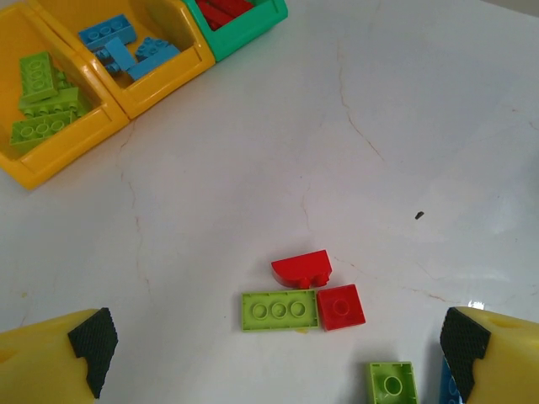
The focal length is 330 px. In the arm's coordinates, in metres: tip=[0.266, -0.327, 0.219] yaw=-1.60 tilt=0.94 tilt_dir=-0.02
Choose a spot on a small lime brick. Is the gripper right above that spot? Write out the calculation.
Small lime brick: at (392, 385)
Where the gripper would land: (280, 360)
Error right in the image ~ 0.083 m
Error up in the image ~ -0.020 m
Image right, in the arm's axes = (cos(yaw), sin(yaw)) = (cos(-1.60), sin(-1.60)) = (-0.029, -1.000)
Image up, in the arm's axes = (-sin(yaw), cos(yaw)) = (1.000, -0.029)
Move = error right * image right + error up * image up = 0.083 * (-0.029, -1.000) + (-0.020) * (1.000, -0.029) = (-0.022, -0.082) m
Goal = tip + move = (0.266, -0.327) + (-0.022, -0.082) = (0.244, -0.409) m
Distance to move = sqrt((-0.022)**2 + (-0.082)**2) = 0.085 m
Lined up (within 0.02 m)? 0.085 >= 0.02, so no
